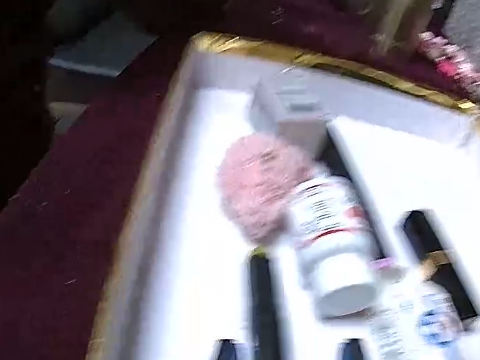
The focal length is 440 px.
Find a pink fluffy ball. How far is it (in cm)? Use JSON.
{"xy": [258, 189], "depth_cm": 21.2}
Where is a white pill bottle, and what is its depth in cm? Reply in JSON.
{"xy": [330, 246], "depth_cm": 19.4}
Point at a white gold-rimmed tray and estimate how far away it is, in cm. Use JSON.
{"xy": [154, 217], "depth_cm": 20.7}
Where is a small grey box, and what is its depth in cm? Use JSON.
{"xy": [290, 106], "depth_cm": 24.6}
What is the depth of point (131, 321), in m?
0.169
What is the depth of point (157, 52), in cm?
32.2
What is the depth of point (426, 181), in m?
0.291
